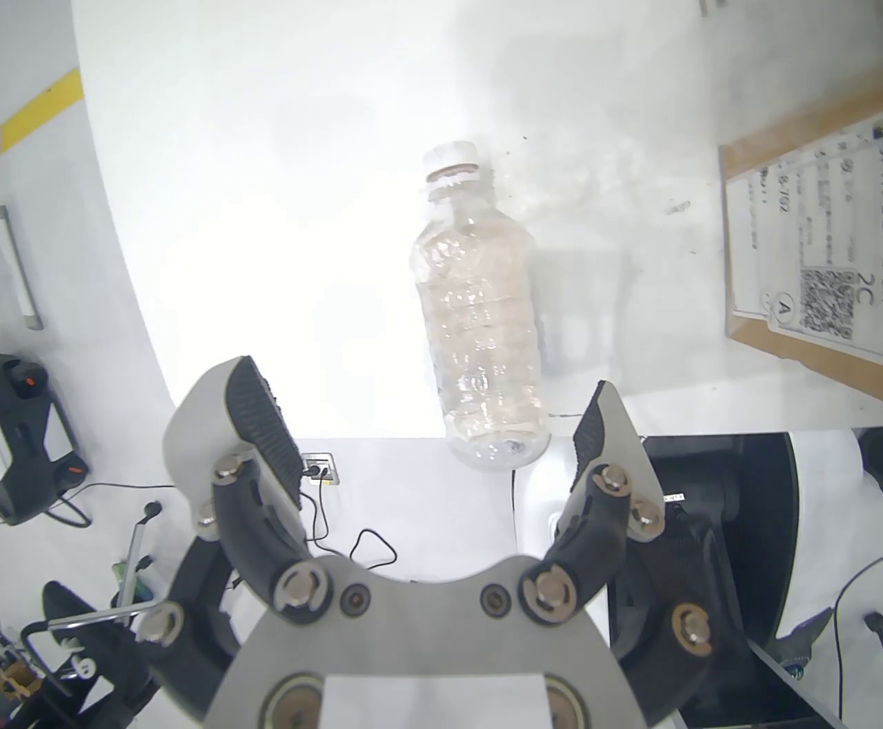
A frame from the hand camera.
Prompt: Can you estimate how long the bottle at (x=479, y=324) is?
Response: ~181 mm.

